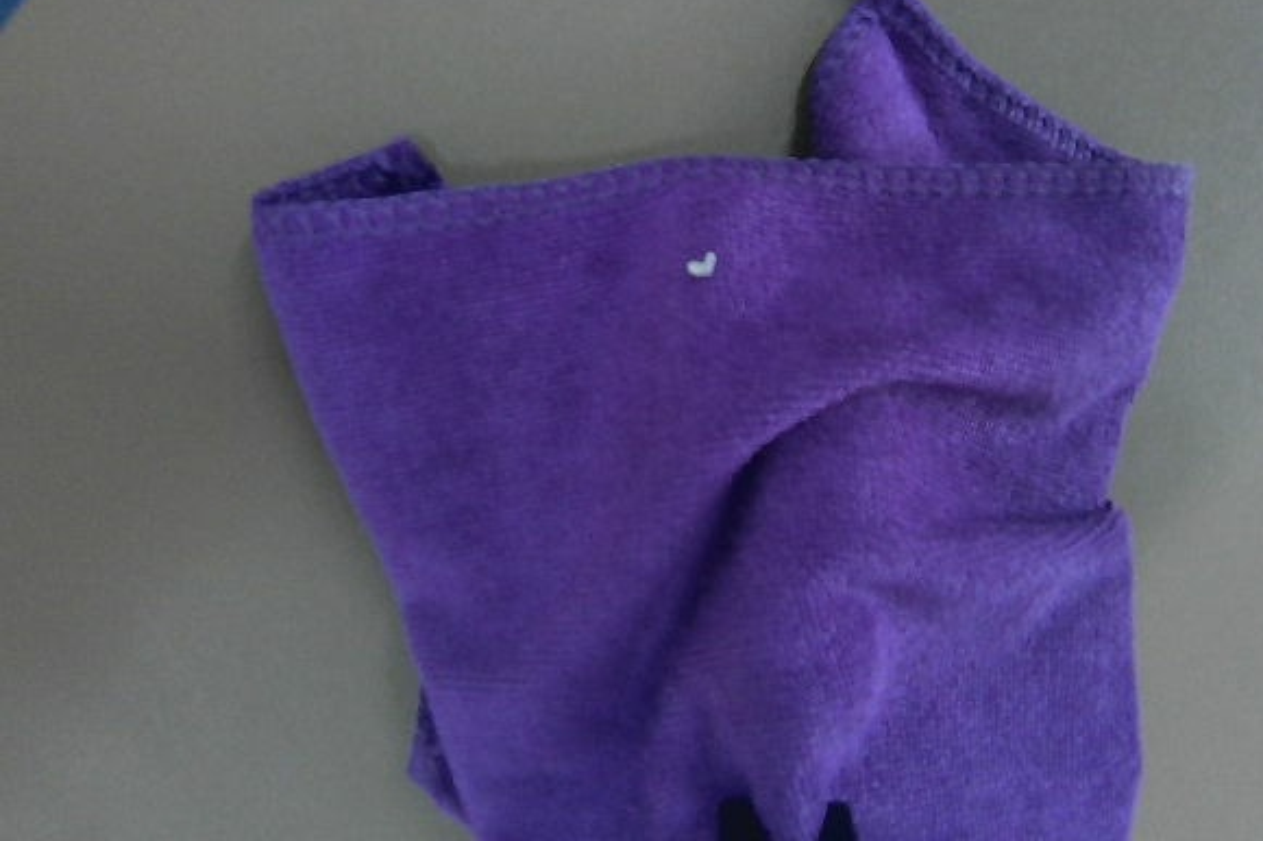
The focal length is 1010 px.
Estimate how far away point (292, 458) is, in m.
0.178
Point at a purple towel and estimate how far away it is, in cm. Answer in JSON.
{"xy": [719, 517], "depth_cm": 16.6}
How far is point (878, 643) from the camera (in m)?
0.160
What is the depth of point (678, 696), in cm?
16.3
